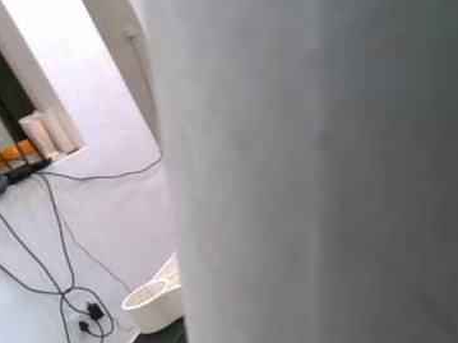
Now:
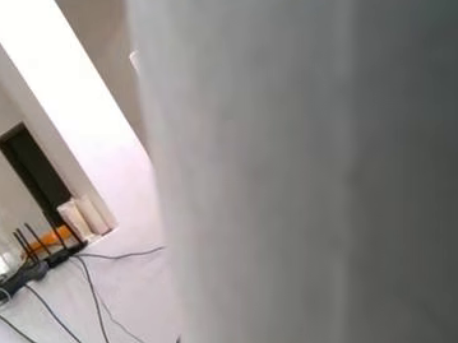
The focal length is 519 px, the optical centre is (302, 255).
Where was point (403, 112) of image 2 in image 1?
out of view
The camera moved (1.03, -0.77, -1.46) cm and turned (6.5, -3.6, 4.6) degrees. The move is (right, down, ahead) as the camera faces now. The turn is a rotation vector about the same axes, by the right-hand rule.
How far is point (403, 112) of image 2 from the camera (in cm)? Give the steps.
In image 1: out of view, so can't triangulate
Depth ≈ 4.1 cm
